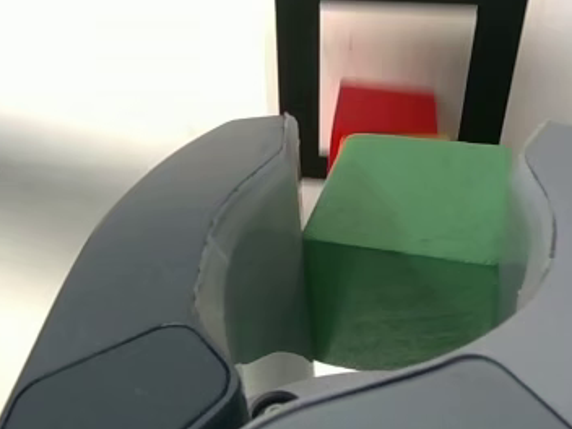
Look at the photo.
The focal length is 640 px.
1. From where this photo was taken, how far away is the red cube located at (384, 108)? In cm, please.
25.2
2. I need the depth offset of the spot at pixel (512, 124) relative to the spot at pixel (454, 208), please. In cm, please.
14.9
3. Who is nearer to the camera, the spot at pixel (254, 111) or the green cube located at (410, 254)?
green cube located at (410, 254)
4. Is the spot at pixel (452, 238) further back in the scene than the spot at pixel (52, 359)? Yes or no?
yes
